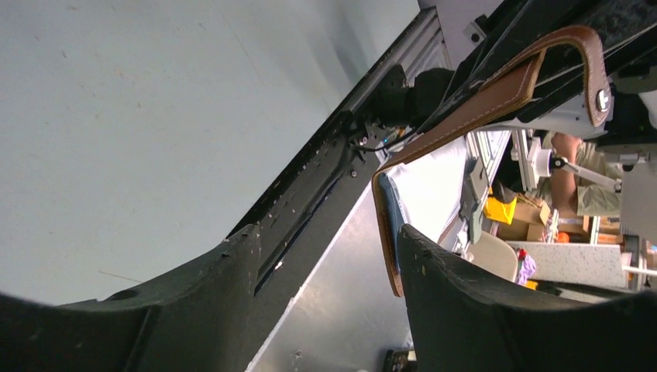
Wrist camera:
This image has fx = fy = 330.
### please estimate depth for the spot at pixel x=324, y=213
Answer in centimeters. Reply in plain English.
In camera coordinates, the spot at pixel x=324, y=213 has a depth of 48.8 cm.

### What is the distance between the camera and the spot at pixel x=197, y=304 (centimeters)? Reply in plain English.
Looking through the camera, the spot at pixel x=197, y=304 is about 7.4 cm away.

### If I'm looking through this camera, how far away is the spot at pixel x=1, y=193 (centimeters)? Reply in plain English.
Along the camera's viewing axis, the spot at pixel x=1, y=193 is 24.0 cm out.

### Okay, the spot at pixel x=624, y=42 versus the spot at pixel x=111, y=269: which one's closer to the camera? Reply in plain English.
Comparing how far the spot at pixel x=624, y=42 and the spot at pixel x=111, y=269 are from the camera, the nearer is the spot at pixel x=624, y=42.

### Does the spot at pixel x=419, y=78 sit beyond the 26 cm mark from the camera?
Yes

